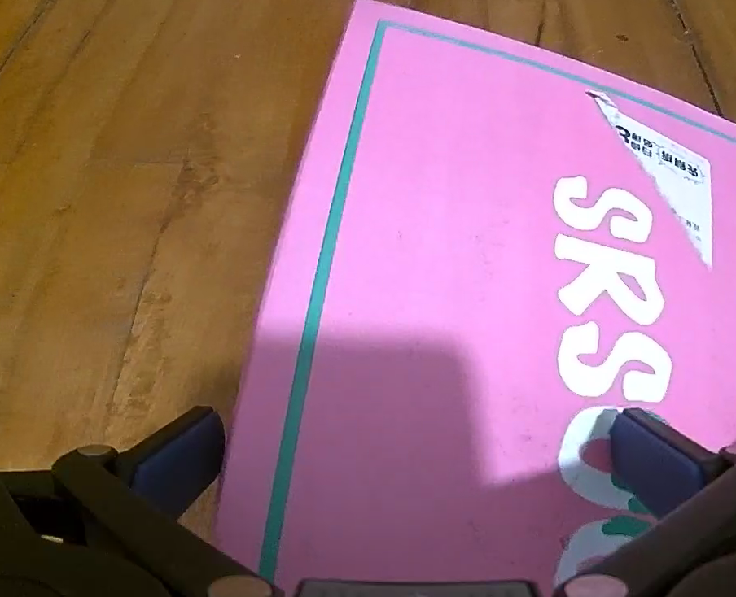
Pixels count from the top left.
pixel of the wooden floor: [99, 161]
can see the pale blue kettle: No.
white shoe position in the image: Can't see any white shoe.
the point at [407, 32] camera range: 0.21 m.
